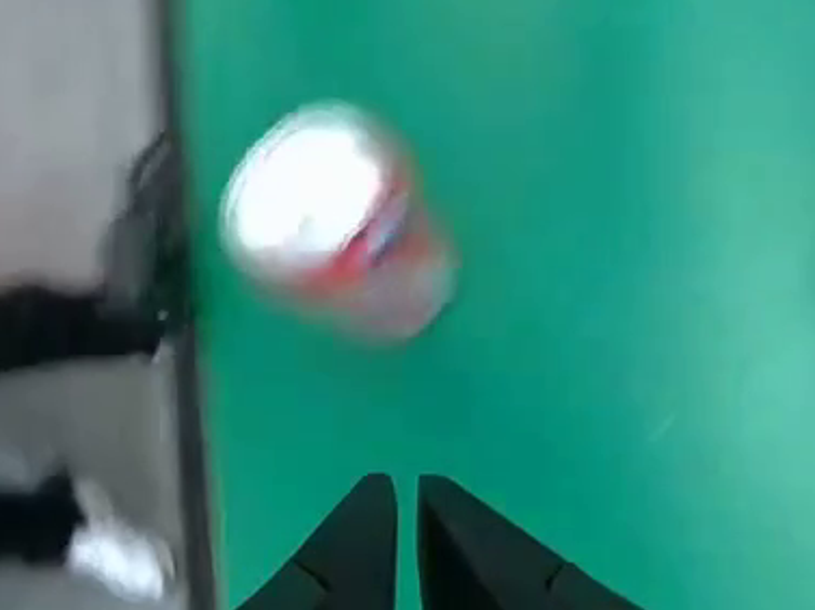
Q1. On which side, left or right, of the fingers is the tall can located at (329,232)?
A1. The answer is left.

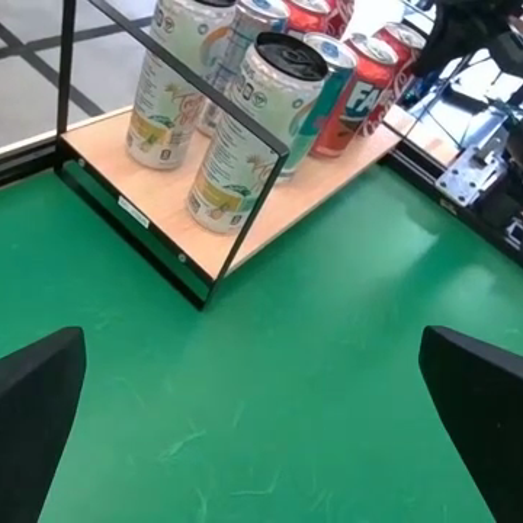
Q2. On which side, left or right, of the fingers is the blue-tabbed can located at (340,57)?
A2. The answer is right.

